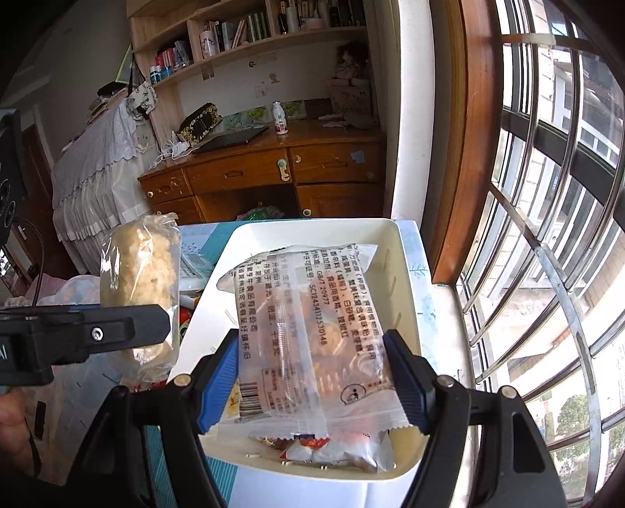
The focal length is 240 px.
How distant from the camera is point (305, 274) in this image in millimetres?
122

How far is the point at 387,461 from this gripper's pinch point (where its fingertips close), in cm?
14.5

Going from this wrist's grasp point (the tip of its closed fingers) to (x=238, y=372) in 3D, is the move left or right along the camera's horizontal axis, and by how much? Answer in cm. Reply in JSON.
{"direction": "left", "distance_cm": 3.5}

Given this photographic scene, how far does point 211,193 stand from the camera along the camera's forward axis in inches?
43.96

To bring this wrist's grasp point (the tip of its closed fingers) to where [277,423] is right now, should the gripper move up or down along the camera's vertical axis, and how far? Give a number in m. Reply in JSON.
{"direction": "down", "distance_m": 0.030}

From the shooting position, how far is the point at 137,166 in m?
1.003

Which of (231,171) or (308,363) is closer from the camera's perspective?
(308,363)

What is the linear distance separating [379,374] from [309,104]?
1.383 meters

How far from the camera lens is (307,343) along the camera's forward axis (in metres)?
0.102

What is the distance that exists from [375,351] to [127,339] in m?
0.109

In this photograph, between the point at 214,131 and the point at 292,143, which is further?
the point at 214,131

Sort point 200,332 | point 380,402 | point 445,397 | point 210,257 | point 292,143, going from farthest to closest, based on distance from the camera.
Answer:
1. point 292,143
2. point 210,257
3. point 200,332
4. point 380,402
5. point 445,397

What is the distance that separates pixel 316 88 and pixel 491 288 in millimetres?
1300

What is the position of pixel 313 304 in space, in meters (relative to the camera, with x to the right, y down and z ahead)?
(0.000, 0.017, 0.112)

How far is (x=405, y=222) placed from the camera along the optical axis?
0.469 meters

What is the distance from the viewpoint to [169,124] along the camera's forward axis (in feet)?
3.501

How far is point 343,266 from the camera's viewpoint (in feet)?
0.405

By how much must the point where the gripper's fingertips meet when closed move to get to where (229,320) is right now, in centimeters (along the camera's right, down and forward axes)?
(-12.1, 3.8, 19.6)

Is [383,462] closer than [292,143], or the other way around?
[383,462]

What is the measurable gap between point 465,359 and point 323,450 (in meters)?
0.606

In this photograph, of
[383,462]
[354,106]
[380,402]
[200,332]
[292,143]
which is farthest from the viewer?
[354,106]

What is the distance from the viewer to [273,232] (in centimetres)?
37.2

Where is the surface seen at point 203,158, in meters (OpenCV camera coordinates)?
(-0.465, -0.473, 0.862)

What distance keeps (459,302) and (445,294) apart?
2.52 inches

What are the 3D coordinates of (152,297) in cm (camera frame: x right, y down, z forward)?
(-8.5, 1.5, 10.6)

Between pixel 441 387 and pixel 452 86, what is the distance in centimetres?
64.2

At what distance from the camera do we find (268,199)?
140.2cm
